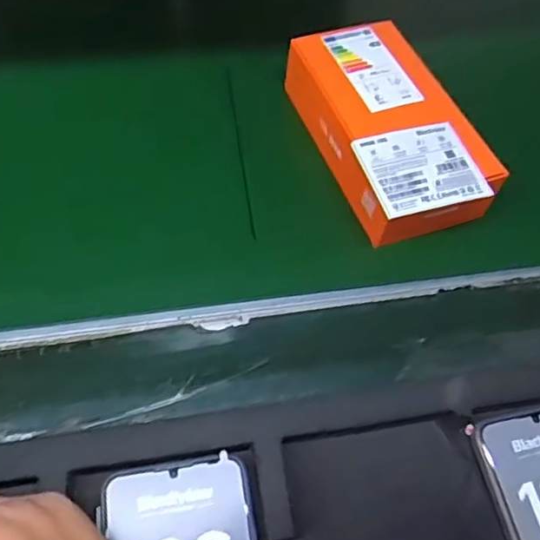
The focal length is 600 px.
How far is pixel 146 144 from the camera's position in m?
0.558

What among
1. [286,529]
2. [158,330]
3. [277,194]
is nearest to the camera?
[286,529]

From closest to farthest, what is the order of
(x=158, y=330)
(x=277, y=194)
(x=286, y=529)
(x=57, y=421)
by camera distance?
(x=286, y=529) < (x=57, y=421) < (x=158, y=330) < (x=277, y=194)

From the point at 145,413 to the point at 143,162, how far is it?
26.4cm

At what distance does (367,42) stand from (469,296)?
0.777 feet

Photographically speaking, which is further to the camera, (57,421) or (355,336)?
(355,336)

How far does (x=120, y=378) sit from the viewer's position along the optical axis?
39.0 cm

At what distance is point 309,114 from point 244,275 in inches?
6.36

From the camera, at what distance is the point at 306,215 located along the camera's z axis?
552mm

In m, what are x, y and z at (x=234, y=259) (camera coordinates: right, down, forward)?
(-0.033, -0.011, 0.566)

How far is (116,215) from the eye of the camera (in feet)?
1.855

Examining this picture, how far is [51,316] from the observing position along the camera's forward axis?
558mm

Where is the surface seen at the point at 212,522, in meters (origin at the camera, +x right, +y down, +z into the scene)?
(-0.031, 0.135, 0.334)

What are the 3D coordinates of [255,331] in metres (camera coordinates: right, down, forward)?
(-0.010, 0.041, 0.413)

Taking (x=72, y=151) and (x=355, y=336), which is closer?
(x=355, y=336)

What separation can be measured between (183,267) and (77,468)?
0.866ft

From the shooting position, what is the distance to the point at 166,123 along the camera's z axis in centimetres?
55.4

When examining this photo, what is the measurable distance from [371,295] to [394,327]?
0.031 m

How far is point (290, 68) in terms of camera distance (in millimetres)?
526

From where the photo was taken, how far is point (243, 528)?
1.093 ft

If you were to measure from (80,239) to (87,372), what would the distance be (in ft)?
0.676

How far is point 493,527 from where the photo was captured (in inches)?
13.95

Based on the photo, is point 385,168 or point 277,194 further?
point 277,194
